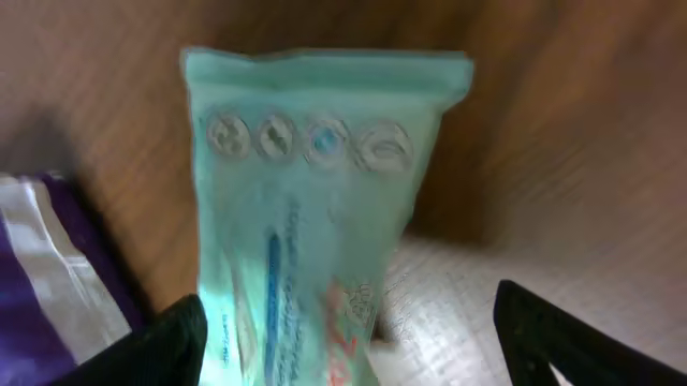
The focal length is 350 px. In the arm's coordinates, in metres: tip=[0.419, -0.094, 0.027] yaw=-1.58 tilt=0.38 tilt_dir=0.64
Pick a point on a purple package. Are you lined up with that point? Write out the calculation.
Purple package: pixel (70, 311)
Spot straight below the gripper: (362, 274)
Offset right in the image ≈ -0.104 m
Offset up in the image ≈ -0.015 m
Image right, in the arm's axes = (cos(yaw), sin(yaw)) = (cos(-1.58), sin(-1.58)) = (-0.009, -1.000)
Image up, in the arm's axes = (-sin(yaw), cos(yaw)) = (1.000, -0.009)
Move = offset right × image right + offset up × image up = -0.104 × (-0.009, -1.000) + (-0.015) × (1.000, -0.009) = (-0.014, 0.104) m
Target = tip + move = (0.419, -0.094) + (-0.014, 0.104) = (0.405, 0.010) m
Length of the move = √((-0.014)² + 0.104²) = 0.105 m
Lined up (within 0.02 m)? 0.105 ≥ 0.02, so no
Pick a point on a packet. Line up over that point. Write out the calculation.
Packet: pixel (316, 121)
Spot straight below the gripper: (362, 274)
Offset right in the image ≈ -0.006 m
Offset up in the image ≈ 0.053 m
Image right, in the arm's axes = (cos(yaw), sin(yaw)) = (cos(-1.58), sin(-1.58)) = (-0.009, -1.000)
Image up, in the arm's axes = (-sin(yaw), cos(yaw)) = (1.000, -0.009)
Move = offset right × image right + offset up × image up = -0.006 × (-0.009, -1.000) + 0.053 × (1.000, -0.009) = (0.053, 0.006) m
Target = tip + move = (0.419, -0.094) + (0.053, 0.006) = (0.472, -0.088) m
Length of the move = √(0.053² + 0.006²) = 0.053 m
Lined up before moving (within 0.02 m)? 0.053 ≥ 0.02, so no
